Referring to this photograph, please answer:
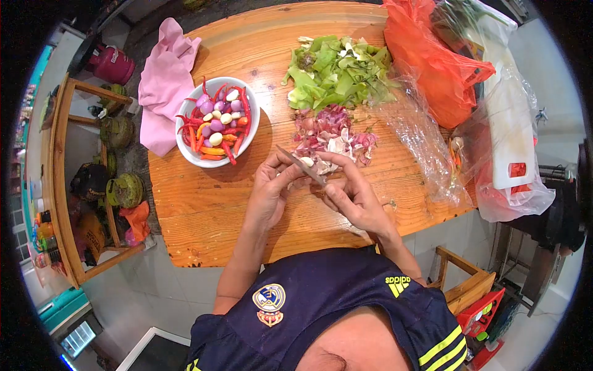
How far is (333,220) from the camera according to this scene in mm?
347

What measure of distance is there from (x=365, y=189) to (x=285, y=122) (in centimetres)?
18.6

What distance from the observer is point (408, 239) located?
3.631 ft

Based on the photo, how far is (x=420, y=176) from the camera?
34.1 cm

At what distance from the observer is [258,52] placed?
31.8cm

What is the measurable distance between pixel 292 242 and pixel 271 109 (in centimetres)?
25.0

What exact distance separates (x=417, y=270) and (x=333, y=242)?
0.19 metres

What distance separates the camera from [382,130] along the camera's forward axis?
33.0 centimetres

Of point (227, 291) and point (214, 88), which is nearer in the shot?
point (214, 88)

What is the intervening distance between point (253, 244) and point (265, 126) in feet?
0.68

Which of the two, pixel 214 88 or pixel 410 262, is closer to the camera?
pixel 214 88

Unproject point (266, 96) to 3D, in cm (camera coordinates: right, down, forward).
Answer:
(-6.4, -16.9, 32.4)

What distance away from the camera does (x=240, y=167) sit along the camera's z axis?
33.6 cm

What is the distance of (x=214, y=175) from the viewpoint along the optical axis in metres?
0.34

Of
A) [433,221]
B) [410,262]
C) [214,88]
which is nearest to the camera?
[214,88]

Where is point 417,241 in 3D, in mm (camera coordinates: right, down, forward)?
(847, 394, 1145)

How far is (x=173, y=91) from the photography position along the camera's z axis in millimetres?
308

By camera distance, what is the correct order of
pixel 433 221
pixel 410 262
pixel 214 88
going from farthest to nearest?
pixel 433 221 → pixel 410 262 → pixel 214 88

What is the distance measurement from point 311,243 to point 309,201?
0.08 m

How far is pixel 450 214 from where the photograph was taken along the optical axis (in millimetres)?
345

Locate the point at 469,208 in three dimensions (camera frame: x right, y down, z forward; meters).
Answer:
(0.436, 0.056, 0.342)

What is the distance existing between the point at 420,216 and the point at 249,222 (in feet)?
1.12
